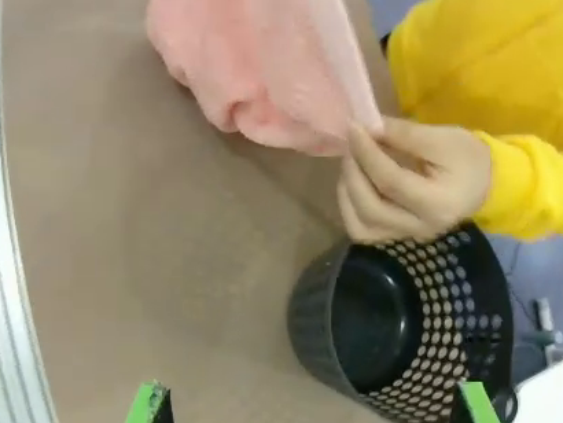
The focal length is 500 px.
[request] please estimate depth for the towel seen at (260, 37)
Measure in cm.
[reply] about 47.6 cm
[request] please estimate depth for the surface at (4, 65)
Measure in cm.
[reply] about 59.7 cm
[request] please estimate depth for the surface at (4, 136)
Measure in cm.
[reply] about 57.9 cm
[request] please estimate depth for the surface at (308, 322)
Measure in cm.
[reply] about 54.4 cm
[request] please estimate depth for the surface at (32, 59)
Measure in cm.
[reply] about 61.3 cm
